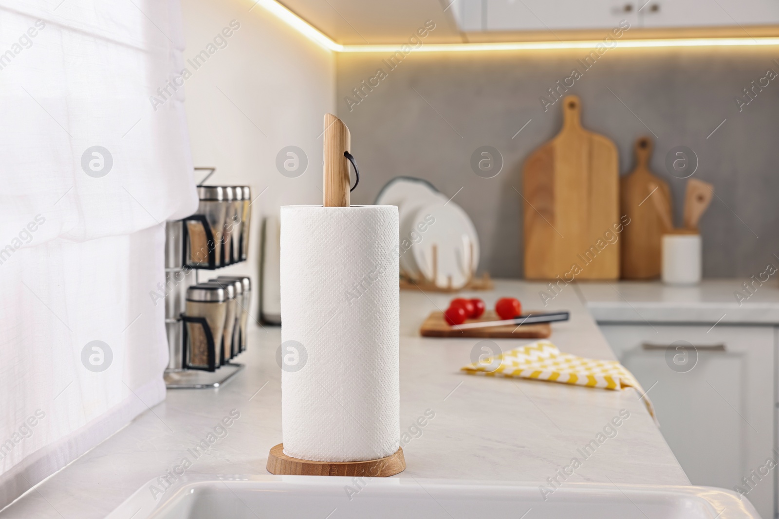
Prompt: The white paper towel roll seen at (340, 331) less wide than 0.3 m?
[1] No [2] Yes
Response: 2

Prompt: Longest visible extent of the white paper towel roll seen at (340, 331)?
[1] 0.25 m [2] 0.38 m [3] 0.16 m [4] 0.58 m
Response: 1

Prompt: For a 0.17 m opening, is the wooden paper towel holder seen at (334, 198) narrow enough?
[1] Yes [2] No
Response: 1

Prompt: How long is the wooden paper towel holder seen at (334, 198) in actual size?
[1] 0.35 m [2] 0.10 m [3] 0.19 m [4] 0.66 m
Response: 1

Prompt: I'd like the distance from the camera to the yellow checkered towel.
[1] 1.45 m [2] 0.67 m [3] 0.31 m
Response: 1

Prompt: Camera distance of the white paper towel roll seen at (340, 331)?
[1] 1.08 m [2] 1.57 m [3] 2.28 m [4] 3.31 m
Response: 1

